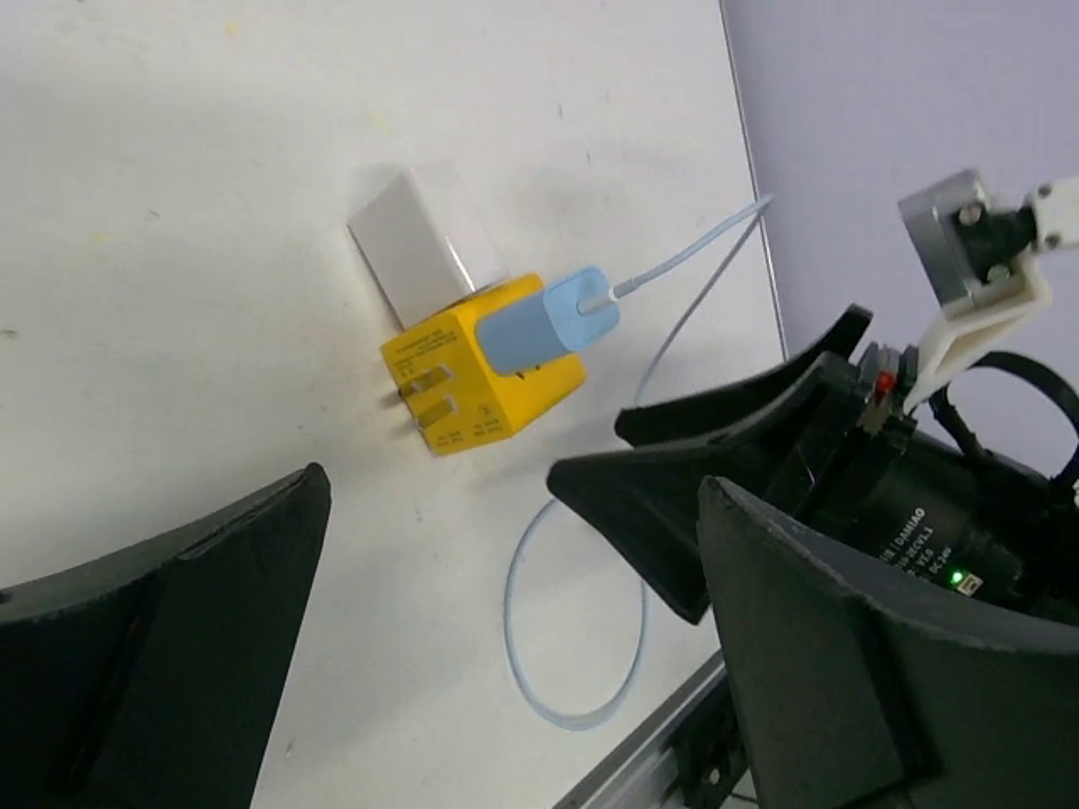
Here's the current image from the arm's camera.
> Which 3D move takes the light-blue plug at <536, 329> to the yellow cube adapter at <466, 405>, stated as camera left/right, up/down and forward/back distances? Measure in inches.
1.2 to the left; 1.1 down; 1.3 forward
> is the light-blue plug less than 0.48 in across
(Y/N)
N
